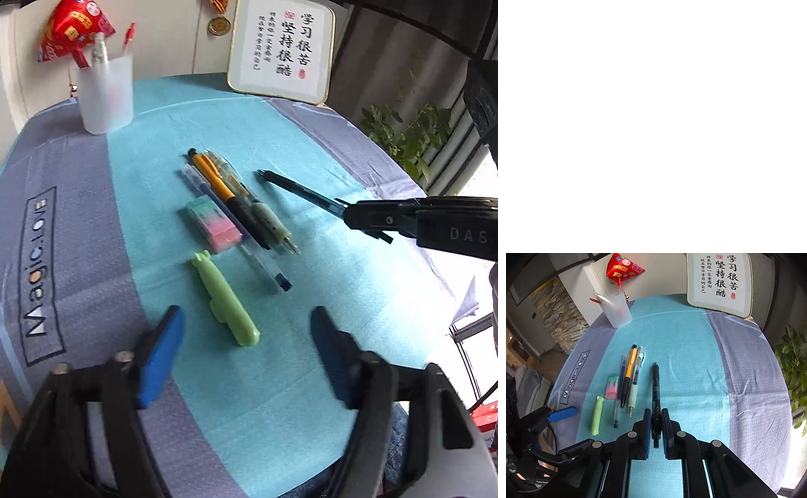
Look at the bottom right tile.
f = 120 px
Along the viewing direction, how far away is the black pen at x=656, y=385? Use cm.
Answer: 15.6 centimeters
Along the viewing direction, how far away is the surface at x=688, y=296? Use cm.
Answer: 26.2 centimeters
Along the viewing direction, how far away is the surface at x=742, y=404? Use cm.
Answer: 12.9 centimeters
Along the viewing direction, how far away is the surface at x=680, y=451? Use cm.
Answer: 6.8 centimeters
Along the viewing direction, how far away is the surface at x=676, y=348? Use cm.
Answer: 20.8 centimeters
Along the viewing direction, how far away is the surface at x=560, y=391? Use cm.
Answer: 23.3 centimeters
